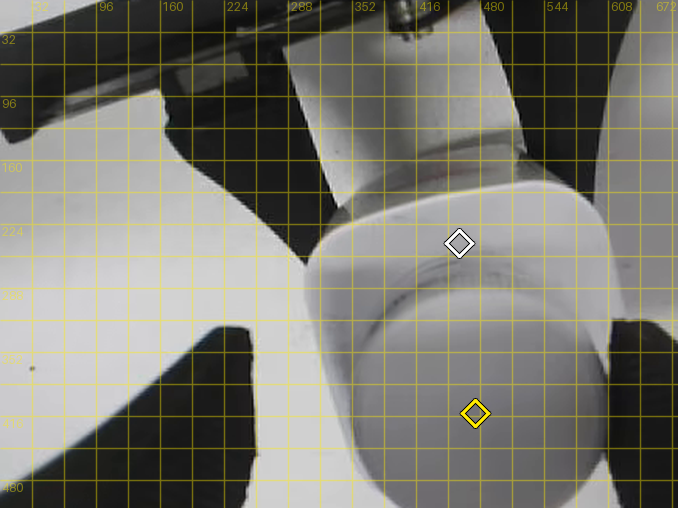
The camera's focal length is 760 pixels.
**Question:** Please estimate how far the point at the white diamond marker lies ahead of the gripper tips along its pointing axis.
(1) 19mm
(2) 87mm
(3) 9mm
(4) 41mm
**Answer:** 1

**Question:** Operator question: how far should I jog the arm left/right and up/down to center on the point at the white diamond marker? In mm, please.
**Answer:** Right 5mm, up 15mm.

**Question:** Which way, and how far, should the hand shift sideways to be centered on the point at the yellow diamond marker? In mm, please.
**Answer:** Right 6mm.

